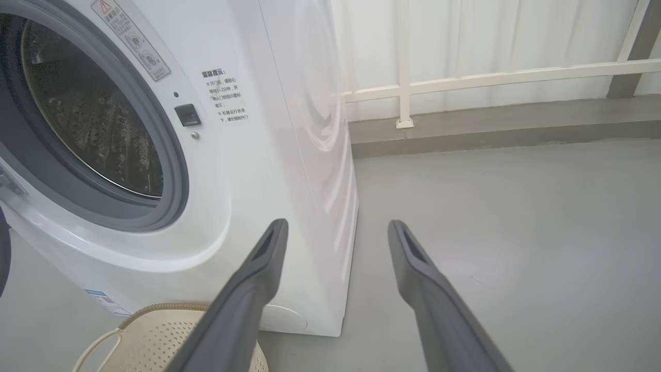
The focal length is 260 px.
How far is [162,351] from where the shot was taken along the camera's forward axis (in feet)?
1.711

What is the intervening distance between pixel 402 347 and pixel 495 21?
3.808 feet

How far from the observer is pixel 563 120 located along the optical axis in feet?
3.136

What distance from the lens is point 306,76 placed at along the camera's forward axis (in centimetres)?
34.7

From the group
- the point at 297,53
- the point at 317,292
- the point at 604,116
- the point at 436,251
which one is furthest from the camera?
the point at 604,116

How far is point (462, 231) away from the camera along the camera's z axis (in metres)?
0.696

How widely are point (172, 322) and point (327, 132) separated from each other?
19.11 inches

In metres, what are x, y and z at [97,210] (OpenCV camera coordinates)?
(-0.395, 0.008, 0.417)

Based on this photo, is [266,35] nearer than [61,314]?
Yes

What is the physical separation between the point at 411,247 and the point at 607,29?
1.408m

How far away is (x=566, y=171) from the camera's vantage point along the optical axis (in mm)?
820

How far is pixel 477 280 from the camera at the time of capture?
1.867ft

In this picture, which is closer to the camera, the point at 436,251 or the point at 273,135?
the point at 273,135

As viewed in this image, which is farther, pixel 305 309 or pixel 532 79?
pixel 532 79

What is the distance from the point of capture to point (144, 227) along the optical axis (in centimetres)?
40.3

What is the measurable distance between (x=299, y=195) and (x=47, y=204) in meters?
0.466

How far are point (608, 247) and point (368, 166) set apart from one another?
0.768 metres

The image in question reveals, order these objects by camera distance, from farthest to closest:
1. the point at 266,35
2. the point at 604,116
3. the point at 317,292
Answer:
1. the point at 604,116
2. the point at 317,292
3. the point at 266,35

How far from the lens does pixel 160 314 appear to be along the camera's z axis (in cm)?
49.1

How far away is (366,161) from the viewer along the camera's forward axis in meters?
1.127

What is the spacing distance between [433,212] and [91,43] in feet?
2.612

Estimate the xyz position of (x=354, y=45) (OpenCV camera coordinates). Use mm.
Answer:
(98, -663, 1045)

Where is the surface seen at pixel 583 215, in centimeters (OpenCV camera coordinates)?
(68.1, 2.7, 65.9)
